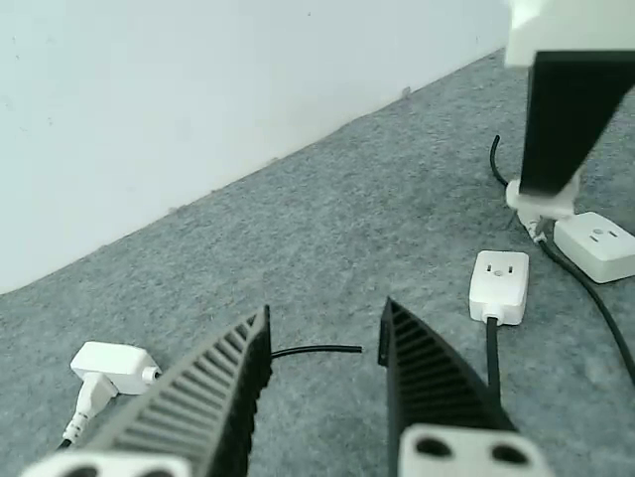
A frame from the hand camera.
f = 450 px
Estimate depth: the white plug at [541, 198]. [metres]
Approx. 0.159m.
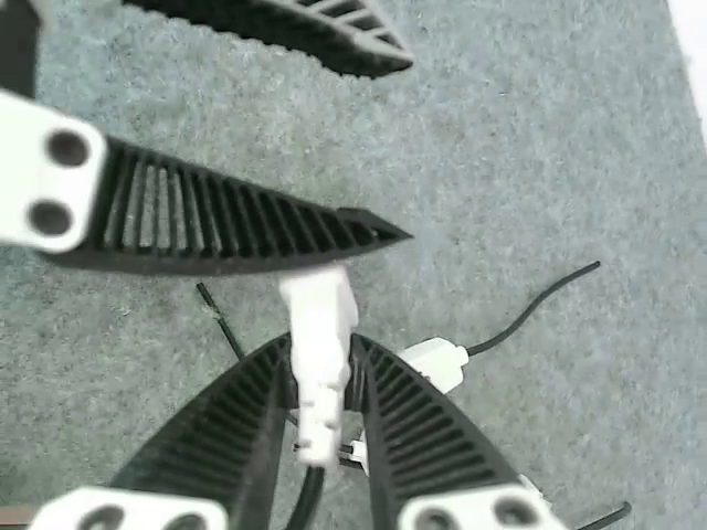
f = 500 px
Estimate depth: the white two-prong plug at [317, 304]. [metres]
Approx. 0.108m.
